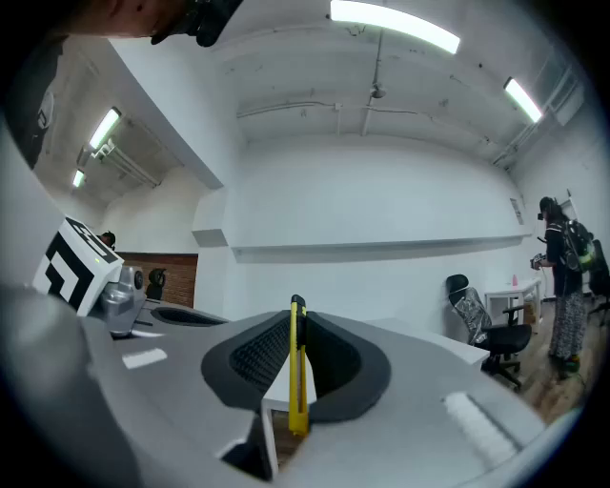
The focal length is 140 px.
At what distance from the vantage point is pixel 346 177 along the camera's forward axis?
143.8cm

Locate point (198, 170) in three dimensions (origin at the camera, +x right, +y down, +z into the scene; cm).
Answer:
(-101.5, -68.9, 112.6)

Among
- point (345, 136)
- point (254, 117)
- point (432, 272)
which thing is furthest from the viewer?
point (345, 136)

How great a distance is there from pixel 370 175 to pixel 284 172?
3.140 ft

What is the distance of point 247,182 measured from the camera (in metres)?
1.552

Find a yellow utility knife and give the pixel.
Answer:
(296,368)

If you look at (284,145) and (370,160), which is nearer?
(370,160)

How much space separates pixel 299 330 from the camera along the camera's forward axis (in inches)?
3.94

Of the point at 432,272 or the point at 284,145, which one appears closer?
the point at 432,272

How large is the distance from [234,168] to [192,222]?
854 millimetres

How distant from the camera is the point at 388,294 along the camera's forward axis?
3.994ft

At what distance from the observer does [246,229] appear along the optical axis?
1380 mm

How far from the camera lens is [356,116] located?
140.2 centimetres

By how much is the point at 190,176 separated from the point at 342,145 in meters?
2.249

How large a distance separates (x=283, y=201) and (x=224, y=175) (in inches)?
28.47

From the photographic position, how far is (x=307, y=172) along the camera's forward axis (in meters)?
1.505

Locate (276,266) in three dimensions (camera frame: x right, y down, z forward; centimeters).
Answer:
(-26.7, 24.9, 140.0)

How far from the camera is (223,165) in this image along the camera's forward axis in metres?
1.334
